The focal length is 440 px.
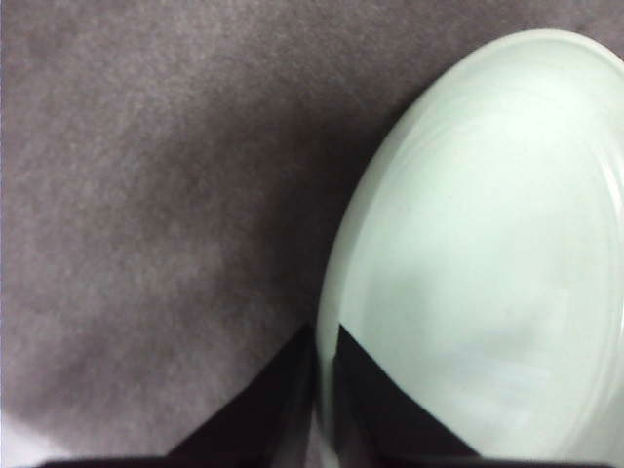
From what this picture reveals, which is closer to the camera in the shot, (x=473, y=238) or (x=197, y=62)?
(x=197, y=62)

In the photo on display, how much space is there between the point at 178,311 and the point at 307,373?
0.058m

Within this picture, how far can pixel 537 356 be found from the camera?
0.602ft

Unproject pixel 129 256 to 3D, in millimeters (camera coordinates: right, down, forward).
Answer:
(-57, 7, 131)

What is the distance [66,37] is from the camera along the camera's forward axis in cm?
12.1

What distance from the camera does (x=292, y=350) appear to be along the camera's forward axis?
0.345 feet

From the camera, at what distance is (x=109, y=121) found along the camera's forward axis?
0.127m

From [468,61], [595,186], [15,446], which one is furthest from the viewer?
[595,186]

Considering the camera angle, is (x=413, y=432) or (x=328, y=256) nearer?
(x=413, y=432)

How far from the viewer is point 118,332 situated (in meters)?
0.132

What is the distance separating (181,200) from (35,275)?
0.145 feet

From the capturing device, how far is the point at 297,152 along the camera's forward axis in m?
0.147

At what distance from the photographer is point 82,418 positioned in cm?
12.9

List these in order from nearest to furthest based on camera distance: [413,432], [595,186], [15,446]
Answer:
[413,432], [15,446], [595,186]

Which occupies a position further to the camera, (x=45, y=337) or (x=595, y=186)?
(x=595, y=186)

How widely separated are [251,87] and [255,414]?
0.101 meters

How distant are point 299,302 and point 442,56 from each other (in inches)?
4.17

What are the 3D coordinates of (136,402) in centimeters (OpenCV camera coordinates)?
(-5.6, 5.2, 13.5)

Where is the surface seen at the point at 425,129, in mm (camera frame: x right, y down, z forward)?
(34, -34, 144)

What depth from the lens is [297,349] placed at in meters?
0.106

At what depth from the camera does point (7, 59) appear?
0.116m

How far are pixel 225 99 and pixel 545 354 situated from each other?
0.162m

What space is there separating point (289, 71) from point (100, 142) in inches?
2.42
